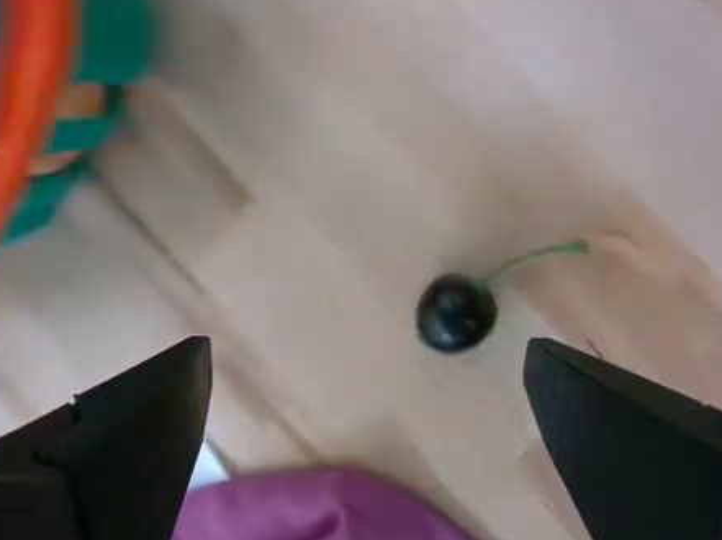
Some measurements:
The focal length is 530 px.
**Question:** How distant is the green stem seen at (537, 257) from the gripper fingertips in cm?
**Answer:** 10.0

